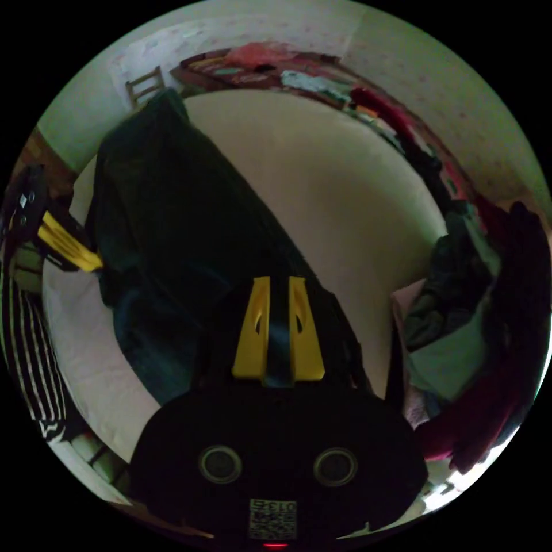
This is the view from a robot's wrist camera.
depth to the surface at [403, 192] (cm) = 28.1
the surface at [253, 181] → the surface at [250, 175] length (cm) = 1.5
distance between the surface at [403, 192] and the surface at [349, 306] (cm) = 31.6
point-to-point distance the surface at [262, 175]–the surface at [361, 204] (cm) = 18.4
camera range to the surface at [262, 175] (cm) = 23.2
